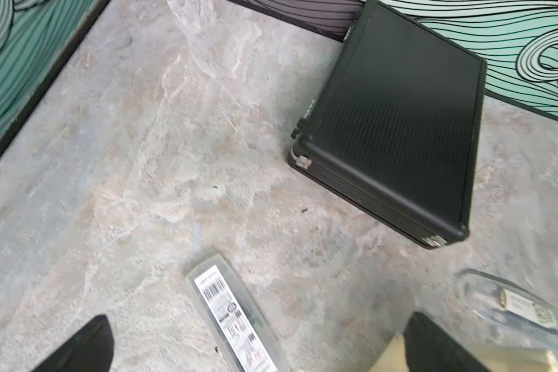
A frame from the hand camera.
Does the end effector need a leftward or rightward shift to align with the black briefcase at (384, 137)? Tell me briefly. -> The answer is right.
Tell me the along-axis distance from the gripper's tips to the black briefcase at (384, 137). Tell me briefly. -> About 263 mm along the axis.
